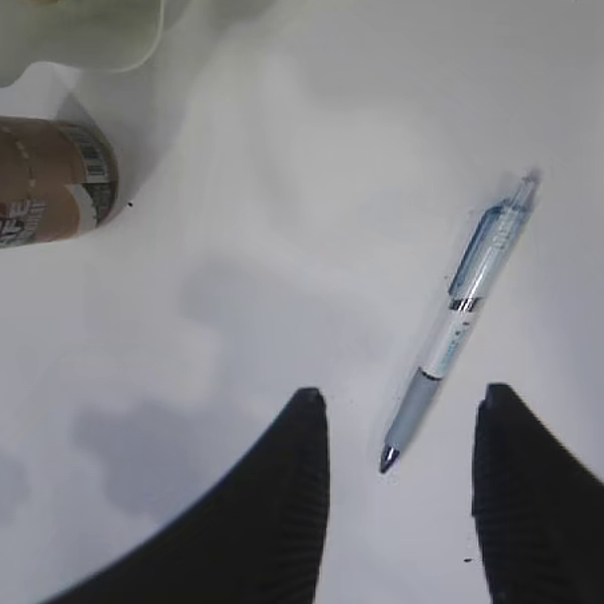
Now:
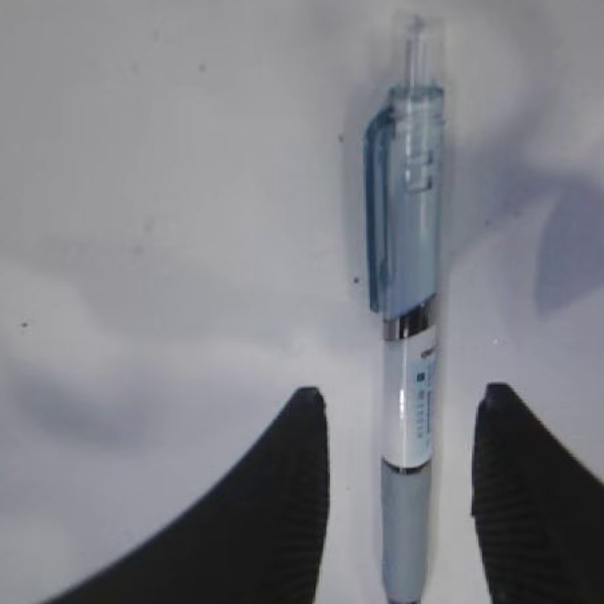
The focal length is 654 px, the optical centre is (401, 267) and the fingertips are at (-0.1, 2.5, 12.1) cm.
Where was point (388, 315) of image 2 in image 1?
[455, 298]
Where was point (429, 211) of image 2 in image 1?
[497, 259]
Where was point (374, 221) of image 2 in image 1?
[469, 253]
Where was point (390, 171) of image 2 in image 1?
[487, 233]
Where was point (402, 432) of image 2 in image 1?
[435, 356]
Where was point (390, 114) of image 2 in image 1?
[499, 209]
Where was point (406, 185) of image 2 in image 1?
[492, 242]
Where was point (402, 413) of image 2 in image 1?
[439, 346]
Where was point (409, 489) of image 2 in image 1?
[425, 387]
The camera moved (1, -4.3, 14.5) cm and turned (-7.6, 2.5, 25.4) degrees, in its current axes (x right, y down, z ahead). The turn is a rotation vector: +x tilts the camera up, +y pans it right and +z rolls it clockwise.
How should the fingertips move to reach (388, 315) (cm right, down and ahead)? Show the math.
In image 1: (455, 298)
Lens distortion: small
Without the rotation = (455, 298) rotated by (7.6, -2.5, -25.4) degrees = (417, 194)
Parallax in y = 194 - 315 = -121 px
Pixels from centre = 194 - 267 = -73 px
Depth = (focal length * move down - pixels from centre * move ahead) / parallax = (654 * (-4.3) - (-73) * 14.5) / (-121) = (-2812.2 - (-1058.5)) / (-121) = -1753.7 / (-121) = 14.5 cm
Right of the camera = (x - centre x) * depth / focal length = (388 - 401) * 14.5 / 654 = -0.3 cm
Down from the camera = (y - centre y) * depth / focal length = (315 - 267) * 14.5 / 654 = 1.1 cm
Offset = (right, down, depth) - fingertips = (-0.3, 1.1, 14.5) - (-0.1, 2.5, 12.1) = (-0.2, -1.4, 2.4) cm
Between the fingers? no
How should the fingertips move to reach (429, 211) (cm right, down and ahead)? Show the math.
In image 1: (497, 259)
Lens distortion: small
Without the rotation = (497, 259) rotated by (7.6, -2.5, -25.4) degrees = (438, 140)
Parallax in y = 140 - 211 = -71 px
Pixels from centre = 140 - 267 = -127 px
Depth = (focal length * move down - pixels from centre * move ahead) / parallax = (654 * (-4.3) - (-127) * 14.5) / (-71) = (-2812.2 - (-1841.5)) / (-71) = -970.7 / (-71) = 13.7 cm
Right of the camera = (x - centre x) * depth / focal length = (429 - 401) * 13.7 / 654 = 0.6 cm
Down from the camera = (y - centre y) * depth / focal length = (211 - 267) * 13.7 / 654 = -1.2 cm
Offset = (right, down, depth) - fingertips = (0.6, -1.2, 13.7) - (-0.1, 2.5, 12.1) = (0.7, -3.7, 1.6) cm
Between the fingers? no
